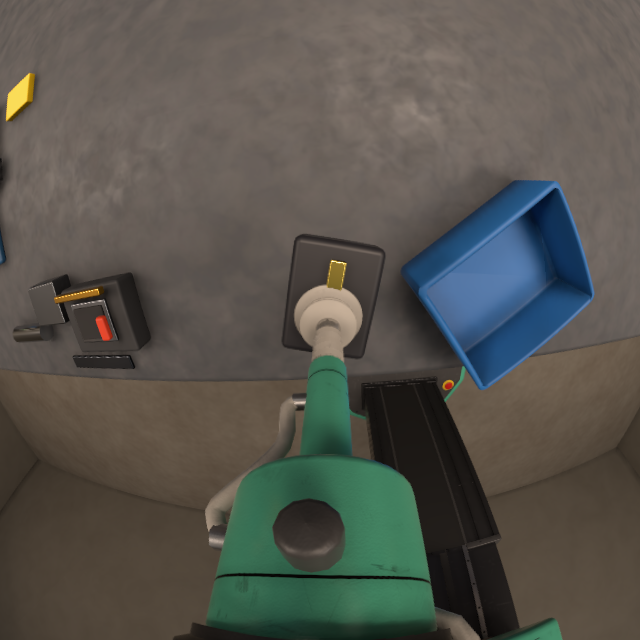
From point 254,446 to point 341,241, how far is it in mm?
1657

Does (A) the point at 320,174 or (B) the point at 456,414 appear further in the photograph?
(B) the point at 456,414

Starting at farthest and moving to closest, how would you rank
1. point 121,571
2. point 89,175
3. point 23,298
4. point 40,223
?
point 121,571
point 23,298
point 40,223
point 89,175

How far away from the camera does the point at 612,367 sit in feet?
4.240

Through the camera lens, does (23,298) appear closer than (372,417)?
Yes

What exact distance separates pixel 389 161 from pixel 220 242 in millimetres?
237

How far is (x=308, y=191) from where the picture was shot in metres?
0.326

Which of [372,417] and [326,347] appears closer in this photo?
[326,347]

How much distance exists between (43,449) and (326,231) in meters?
4.011

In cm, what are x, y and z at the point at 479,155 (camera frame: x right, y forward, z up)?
(20.6, 29.2, 21.2)

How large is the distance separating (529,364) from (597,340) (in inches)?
42.81

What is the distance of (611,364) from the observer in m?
1.282

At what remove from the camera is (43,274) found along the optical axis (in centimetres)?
37.6

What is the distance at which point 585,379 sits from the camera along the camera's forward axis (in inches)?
52.40

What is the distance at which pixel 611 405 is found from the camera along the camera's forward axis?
1447 mm

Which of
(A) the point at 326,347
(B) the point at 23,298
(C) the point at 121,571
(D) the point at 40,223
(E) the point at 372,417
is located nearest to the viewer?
(A) the point at 326,347

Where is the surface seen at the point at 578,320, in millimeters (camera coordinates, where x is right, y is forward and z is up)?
(469, 378, -1)

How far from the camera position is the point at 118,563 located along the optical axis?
53.46 inches

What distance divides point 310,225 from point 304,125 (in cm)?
12.7

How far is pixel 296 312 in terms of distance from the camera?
0.188 m

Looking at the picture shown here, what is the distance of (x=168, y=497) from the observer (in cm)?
198.3

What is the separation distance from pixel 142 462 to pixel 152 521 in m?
0.682

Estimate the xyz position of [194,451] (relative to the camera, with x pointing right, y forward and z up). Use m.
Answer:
(-0.823, 1.641, -0.862)
